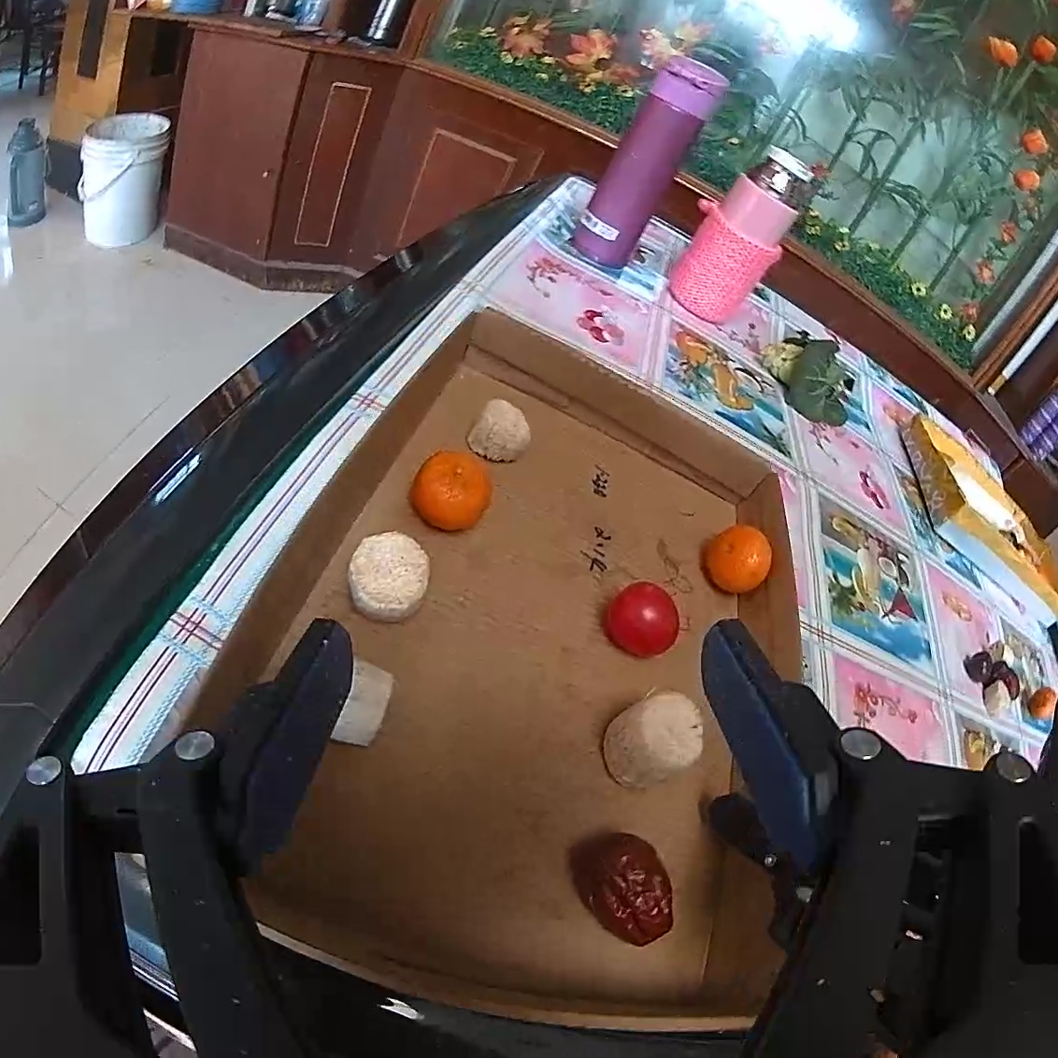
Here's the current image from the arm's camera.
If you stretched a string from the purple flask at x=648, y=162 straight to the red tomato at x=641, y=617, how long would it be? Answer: 41.8 centimeters
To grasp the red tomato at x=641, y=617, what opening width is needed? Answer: 3.2 centimeters
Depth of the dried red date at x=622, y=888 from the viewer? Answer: 14.5 centimeters
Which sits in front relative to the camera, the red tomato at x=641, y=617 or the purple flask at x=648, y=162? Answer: The red tomato
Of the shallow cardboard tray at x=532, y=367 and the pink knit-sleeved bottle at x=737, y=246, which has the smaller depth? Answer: The shallow cardboard tray
